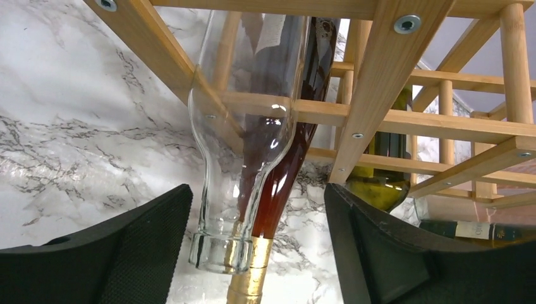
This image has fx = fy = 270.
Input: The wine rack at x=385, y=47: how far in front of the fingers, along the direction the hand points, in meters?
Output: 0.011 m
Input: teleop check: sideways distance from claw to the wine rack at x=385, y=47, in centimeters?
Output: right: 4.9 cm
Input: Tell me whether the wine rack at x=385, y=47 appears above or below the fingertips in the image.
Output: above
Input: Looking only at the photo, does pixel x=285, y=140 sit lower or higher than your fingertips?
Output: higher
